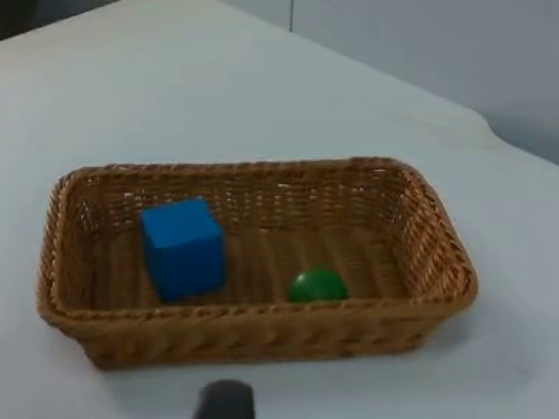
For pixel 285,173 versus pixel 116,97, closer to the camera is pixel 285,173.
